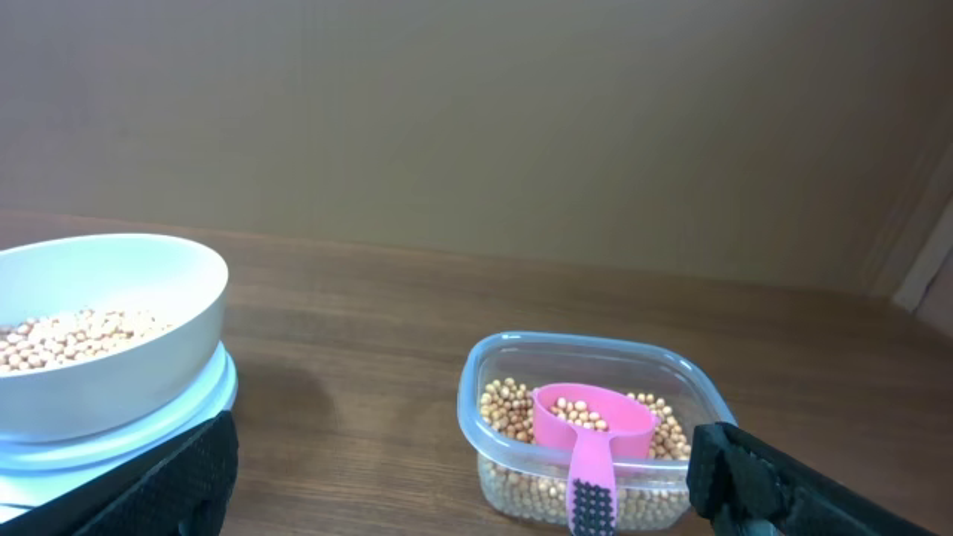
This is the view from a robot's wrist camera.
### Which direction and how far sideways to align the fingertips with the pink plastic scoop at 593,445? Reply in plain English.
Around 6.2 centimeters right.

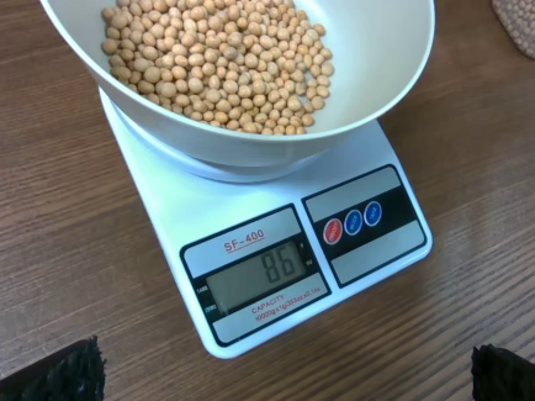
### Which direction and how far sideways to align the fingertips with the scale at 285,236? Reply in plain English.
Around 0.6 centimeters left.

